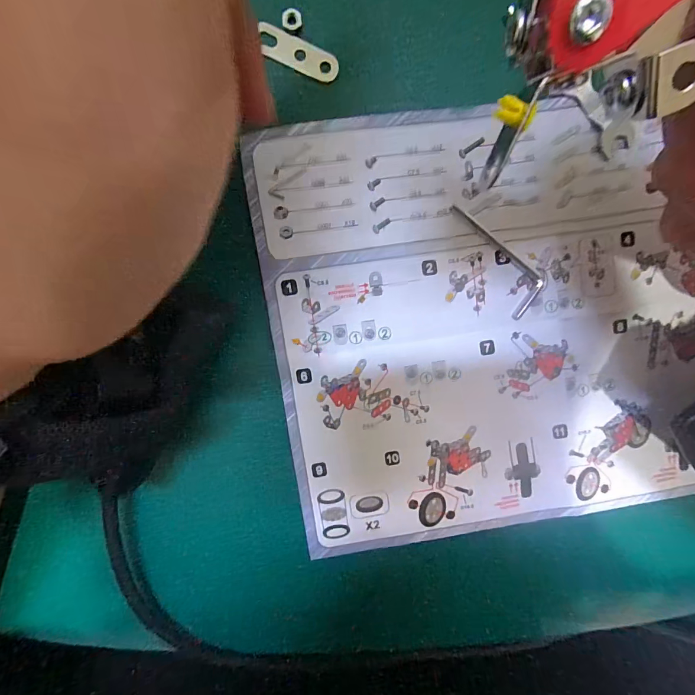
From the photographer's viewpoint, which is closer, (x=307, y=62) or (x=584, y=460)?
(x=307, y=62)

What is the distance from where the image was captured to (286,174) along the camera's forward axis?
13.7 cm

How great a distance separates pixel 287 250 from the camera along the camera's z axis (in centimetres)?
14.4

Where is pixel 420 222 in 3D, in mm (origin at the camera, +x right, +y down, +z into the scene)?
(29, -49, 148)

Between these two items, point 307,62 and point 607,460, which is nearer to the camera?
point 307,62

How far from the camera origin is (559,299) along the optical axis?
0.504ft

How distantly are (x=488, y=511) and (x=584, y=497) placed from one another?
4.2 centimetres

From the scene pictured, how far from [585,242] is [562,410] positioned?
2.75 inches

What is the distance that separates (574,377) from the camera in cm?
15.7

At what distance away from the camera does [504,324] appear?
0.504 ft

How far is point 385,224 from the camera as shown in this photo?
0.147m

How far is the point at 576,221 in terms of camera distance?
151mm

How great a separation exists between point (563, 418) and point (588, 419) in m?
0.012

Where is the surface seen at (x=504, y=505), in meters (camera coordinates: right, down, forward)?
(0.067, 0.067, 0.160)

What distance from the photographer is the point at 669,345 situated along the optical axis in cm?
15.8

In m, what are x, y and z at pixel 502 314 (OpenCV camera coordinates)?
(0.063, -0.014, 0.154)

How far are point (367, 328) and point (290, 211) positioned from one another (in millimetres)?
54

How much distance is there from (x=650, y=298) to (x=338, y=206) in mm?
134

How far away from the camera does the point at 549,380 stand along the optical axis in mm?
156

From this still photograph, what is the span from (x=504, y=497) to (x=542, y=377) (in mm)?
53
